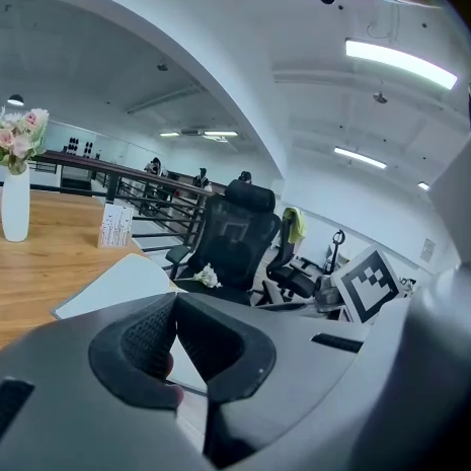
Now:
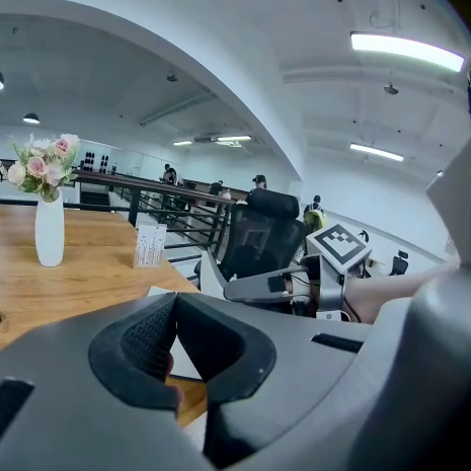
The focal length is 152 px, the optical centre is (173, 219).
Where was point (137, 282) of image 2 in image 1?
[98, 260]
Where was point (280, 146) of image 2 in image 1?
[264, 144]
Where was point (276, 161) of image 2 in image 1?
[260, 159]
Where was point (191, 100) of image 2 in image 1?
[181, 92]
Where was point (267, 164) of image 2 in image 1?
[252, 161]
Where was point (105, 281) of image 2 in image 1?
[67, 257]
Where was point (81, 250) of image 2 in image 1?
[48, 229]
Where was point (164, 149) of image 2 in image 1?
[150, 139]
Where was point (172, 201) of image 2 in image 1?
[155, 191]
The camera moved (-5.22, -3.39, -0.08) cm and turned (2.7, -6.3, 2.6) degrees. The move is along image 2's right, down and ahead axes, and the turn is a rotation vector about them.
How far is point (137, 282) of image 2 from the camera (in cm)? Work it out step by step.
Same point in image 1: (98, 260)
Lens distortion: too large to triangulate
Depth by eye ≈ 39.4 cm
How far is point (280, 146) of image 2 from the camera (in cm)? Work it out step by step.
Same point in image 1: (264, 144)
Lens distortion: too large to triangulate
Depth by eye ≈ 221.1 cm
